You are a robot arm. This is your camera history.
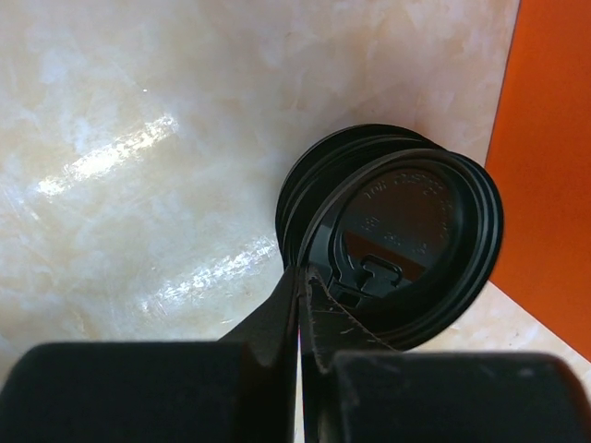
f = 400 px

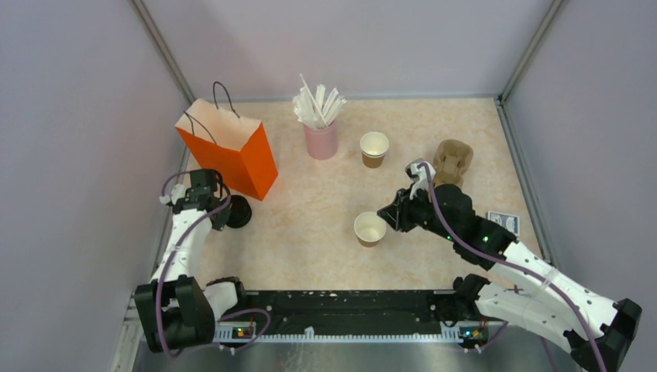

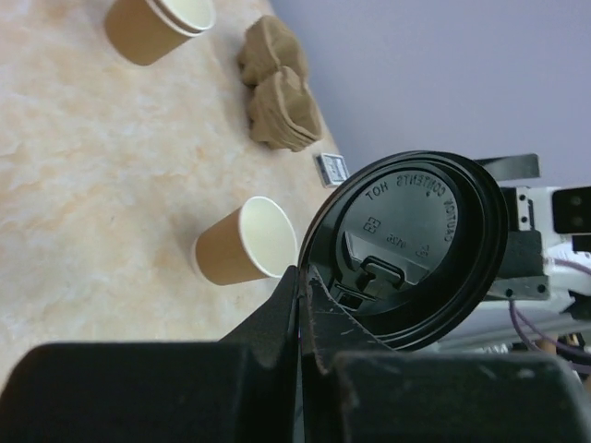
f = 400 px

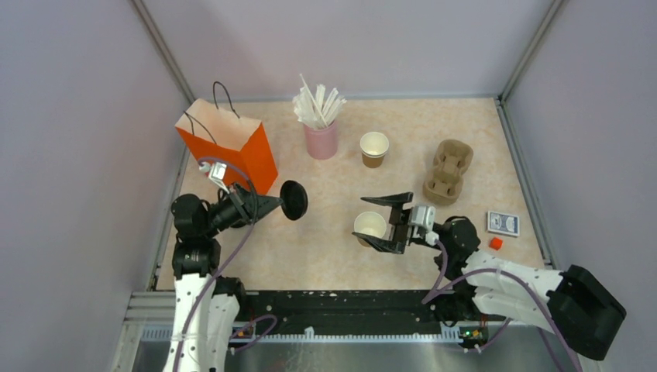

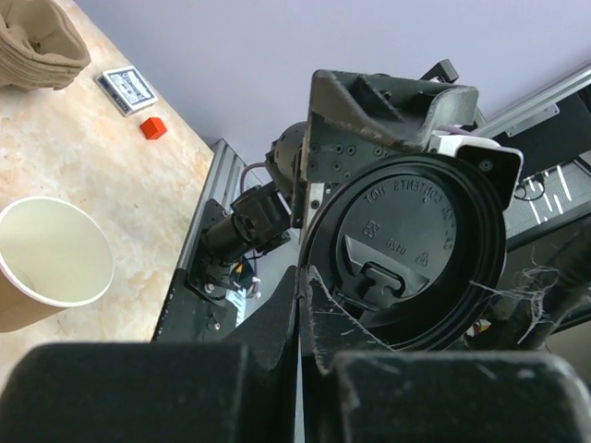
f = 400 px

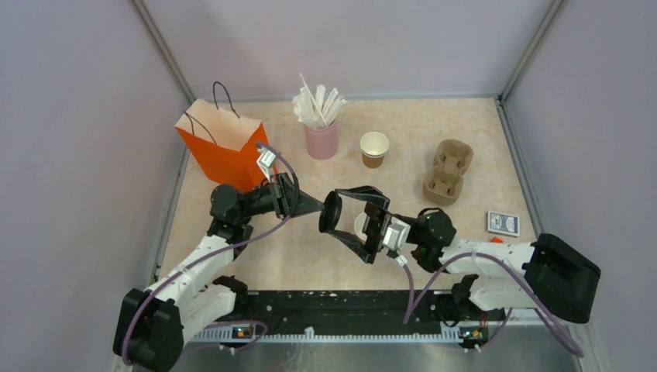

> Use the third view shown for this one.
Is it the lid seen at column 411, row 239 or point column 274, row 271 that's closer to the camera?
lid seen at column 411, row 239
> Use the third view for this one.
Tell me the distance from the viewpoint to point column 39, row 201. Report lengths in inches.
13.0
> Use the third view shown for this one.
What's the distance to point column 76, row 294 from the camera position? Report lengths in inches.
12.9
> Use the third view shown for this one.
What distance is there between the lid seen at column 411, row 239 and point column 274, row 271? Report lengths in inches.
10.1
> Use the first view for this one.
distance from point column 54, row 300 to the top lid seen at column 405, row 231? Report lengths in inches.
7.0
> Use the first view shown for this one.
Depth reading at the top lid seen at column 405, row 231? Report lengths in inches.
6.8
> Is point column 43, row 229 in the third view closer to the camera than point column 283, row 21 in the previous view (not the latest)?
Yes.
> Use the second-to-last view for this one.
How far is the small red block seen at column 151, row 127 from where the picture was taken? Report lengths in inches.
24.1
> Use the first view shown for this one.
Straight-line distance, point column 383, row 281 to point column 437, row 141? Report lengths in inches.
3.3
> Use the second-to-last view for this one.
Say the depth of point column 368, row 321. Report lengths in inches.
7.0
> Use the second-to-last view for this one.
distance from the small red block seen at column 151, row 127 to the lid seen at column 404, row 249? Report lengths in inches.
21.1
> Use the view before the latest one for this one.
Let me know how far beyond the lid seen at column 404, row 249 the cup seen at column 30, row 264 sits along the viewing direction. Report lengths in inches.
6.9
